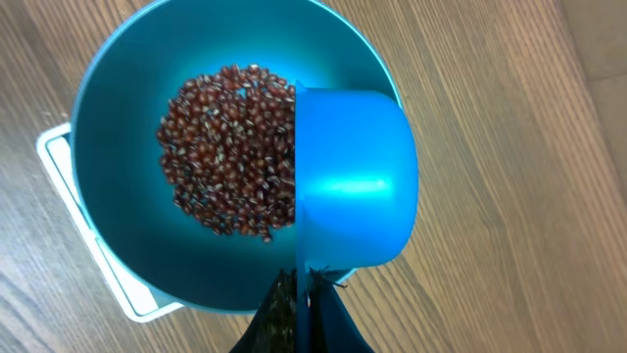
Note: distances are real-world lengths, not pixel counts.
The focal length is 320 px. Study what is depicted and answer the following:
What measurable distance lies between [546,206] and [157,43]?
1.243 feet

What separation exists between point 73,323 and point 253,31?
250mm

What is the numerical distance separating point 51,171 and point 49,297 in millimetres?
96

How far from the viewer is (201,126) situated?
0.675 ft

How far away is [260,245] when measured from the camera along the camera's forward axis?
220mm

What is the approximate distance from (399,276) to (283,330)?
0.847 feet

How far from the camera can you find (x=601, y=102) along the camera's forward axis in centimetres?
33.1

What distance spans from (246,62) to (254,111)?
35 millimetres

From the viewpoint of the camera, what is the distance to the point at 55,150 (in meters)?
0.218

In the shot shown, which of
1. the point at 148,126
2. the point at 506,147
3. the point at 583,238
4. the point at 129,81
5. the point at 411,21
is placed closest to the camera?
the point at 129,81

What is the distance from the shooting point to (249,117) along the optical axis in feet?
0.685

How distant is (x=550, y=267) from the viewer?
333mm

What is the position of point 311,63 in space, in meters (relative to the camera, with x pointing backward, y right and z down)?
(-0.207, 0.000, -0.072)

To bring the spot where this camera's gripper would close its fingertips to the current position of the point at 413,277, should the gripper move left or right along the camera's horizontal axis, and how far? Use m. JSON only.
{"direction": "right", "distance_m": 0.097}

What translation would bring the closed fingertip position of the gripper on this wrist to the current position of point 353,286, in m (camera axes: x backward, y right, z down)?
(-0.191, 0.038, 0.066)

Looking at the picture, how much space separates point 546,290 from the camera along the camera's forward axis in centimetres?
33.3

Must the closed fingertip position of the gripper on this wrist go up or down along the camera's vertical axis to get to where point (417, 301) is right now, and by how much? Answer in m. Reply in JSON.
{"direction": "down", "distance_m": 0.086}

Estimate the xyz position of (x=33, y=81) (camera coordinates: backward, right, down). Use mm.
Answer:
(-226, -199, -66)

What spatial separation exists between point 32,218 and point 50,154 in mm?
52

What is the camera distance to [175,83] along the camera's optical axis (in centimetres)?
20.1

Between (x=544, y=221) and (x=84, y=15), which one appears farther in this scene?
(x=544, y=221)

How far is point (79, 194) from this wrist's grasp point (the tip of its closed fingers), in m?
0.120

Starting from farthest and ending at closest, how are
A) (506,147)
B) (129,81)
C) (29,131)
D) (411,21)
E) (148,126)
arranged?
(506,147) → (411,21) → (29,131) → (148,126) → (129,81)

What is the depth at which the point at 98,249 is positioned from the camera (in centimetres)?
22.7

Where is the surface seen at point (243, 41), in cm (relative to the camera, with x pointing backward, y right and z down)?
(-20.0, -4.2, -8.4)

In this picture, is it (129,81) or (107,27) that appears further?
(107,27)

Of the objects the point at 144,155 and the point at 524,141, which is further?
the point at 524,141
